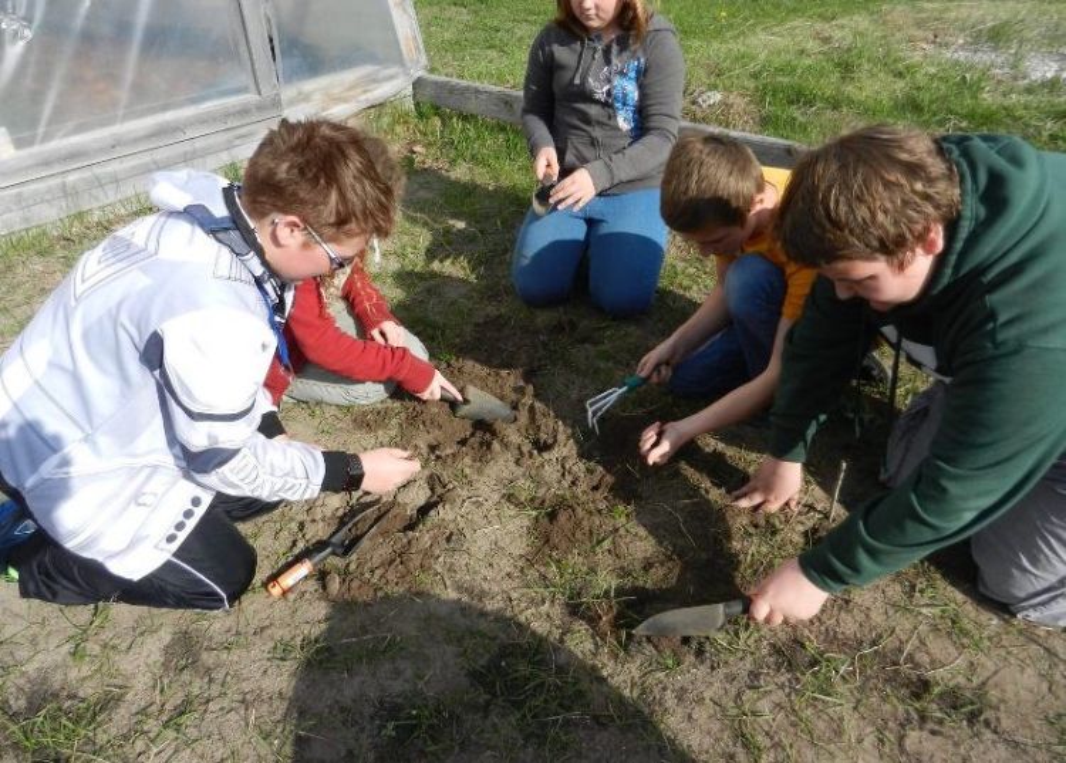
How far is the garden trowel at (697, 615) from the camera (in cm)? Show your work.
Edges: (633, 630), (746, 612)
True span ≈ 33.4 cm
Apparent span = √((746 − 633)² + (630 − 612)²) = 114 px
Focal length ≈ 750 px
Depth = focal length × true span / apparent span = 750 × 33.4 / 114 = 219.7 cm
